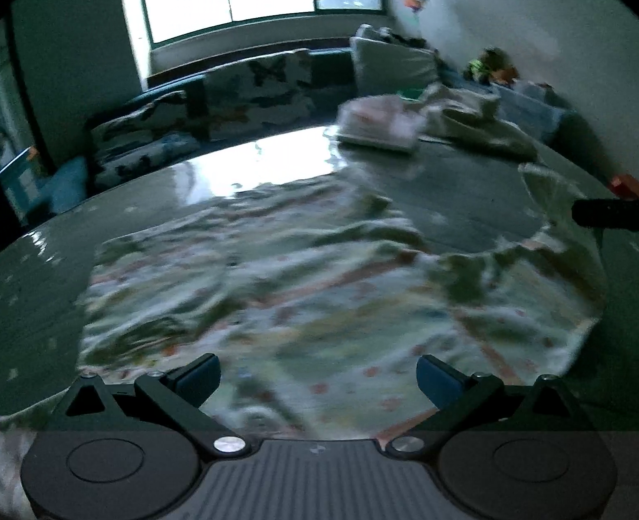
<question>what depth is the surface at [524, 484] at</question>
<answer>About 0.036 m from the camera.</answer>
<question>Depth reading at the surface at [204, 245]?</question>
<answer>Its depth is about 0.295 m.</answer>
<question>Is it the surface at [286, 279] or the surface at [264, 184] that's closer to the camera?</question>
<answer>The surface at [286, 279], by the look of it.</answer>
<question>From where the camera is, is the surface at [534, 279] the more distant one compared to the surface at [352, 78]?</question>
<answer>Nope</answer>
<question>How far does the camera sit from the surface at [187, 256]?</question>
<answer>Close to 0.285 m.</answer>
